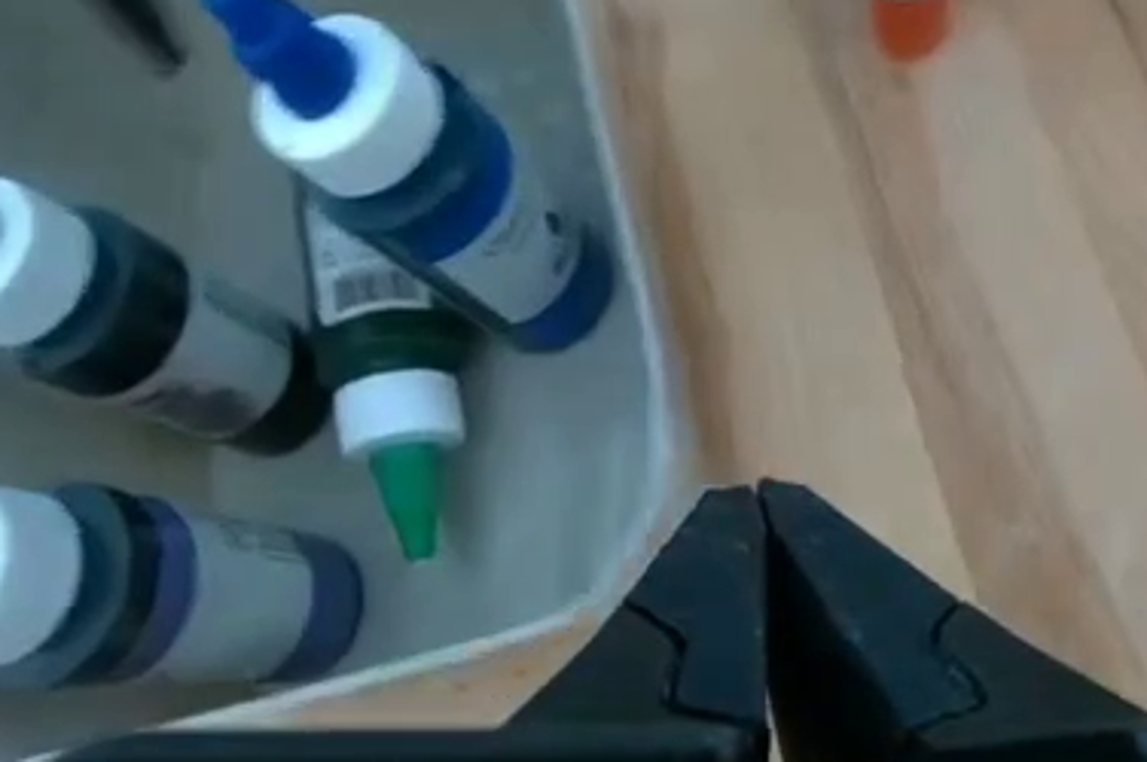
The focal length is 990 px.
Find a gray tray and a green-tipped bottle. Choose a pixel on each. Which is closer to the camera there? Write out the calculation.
Gray tray: pixel (53, 111), depth ≈ 25.5 cm
Green-tipped bottle: pixel (391, 339), depth ≈ 21.8 cm
Compare the depths: 21.8 < 25.5
Closer to the camera: green-tipped bottle
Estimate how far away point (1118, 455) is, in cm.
20.2
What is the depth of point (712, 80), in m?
0.26
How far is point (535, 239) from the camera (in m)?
0.20
